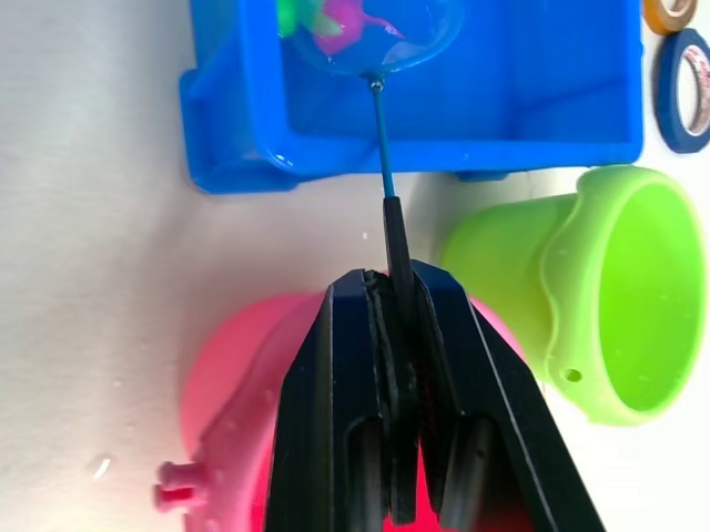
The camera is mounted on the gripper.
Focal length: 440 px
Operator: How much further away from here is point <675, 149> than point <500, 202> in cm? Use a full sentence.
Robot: Along the depth axis, point <675, 149> lies beyond point <500, 202> by 14.8 cm.
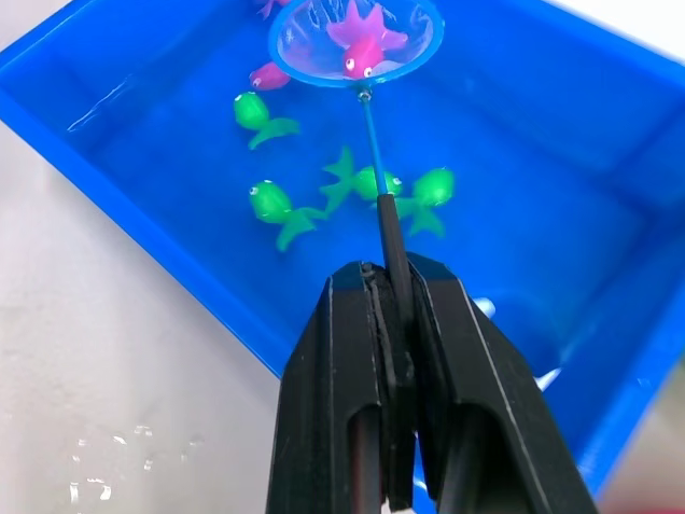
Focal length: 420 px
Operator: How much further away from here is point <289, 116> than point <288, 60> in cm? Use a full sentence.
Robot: Along the depth axis, point <289, 116> lies beyond point <288, 60> by 6.3 cm.
